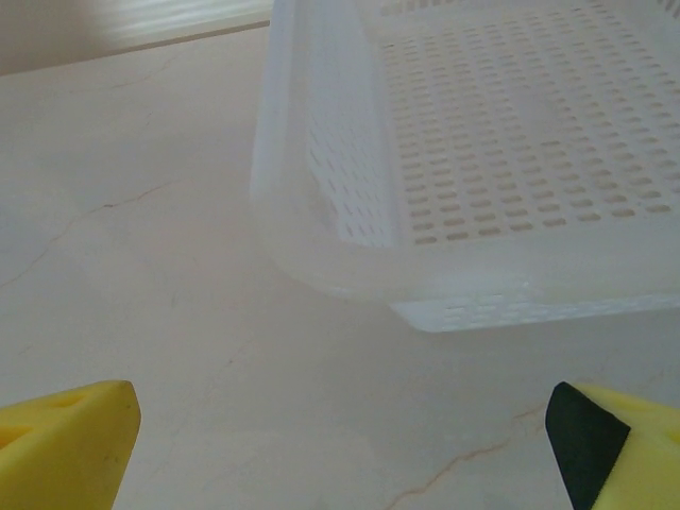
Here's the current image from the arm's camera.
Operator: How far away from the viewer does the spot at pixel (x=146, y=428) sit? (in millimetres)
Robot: Roughly 187 mm from the viewpoint.
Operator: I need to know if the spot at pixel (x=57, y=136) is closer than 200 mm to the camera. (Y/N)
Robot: N
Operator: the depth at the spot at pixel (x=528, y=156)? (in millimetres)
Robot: I'd say 236 mm.
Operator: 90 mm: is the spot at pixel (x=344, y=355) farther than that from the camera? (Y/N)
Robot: Y
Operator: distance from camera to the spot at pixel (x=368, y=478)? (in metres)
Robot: About 0.16 m.
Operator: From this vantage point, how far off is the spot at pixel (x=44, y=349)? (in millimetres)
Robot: Its depth is about 224 mm.
